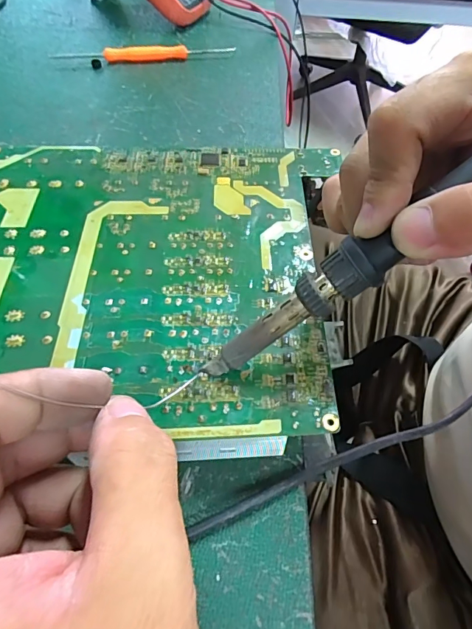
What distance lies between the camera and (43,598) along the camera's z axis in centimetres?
9.7

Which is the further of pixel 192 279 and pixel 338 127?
pixel 338 127

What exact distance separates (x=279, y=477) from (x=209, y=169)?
18.9cm

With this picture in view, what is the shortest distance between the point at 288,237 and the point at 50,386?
0.16m

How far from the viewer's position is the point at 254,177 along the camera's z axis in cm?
27.0

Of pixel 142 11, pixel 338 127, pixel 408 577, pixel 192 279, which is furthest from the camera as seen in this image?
pixel 338 127

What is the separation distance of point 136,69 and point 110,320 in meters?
0.31

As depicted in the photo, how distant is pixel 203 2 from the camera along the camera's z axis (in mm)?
445

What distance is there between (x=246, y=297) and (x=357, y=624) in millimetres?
284

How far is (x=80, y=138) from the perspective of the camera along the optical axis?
0.35 m

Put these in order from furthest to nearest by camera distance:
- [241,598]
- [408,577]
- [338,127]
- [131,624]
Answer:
[338,127]
[408,577]
[241,598]
[131,624]

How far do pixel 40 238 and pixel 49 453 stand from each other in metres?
0.14

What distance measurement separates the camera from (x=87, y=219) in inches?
9.86

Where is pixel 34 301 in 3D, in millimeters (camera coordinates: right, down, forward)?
(-99, -8, 221)

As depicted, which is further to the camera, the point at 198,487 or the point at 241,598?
the point at 198,487

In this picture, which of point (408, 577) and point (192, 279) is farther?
point (408, 577)

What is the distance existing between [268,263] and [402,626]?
0.995ft

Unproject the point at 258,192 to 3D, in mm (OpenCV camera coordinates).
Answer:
(15, -78, 263)

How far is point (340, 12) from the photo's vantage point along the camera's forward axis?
2.057 ft

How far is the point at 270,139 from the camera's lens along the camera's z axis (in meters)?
0.35

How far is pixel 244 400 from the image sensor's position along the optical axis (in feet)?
0.62

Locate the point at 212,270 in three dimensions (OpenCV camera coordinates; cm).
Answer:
(-1.2, -2.5, 23.0)

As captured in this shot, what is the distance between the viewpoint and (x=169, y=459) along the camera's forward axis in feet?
0.41
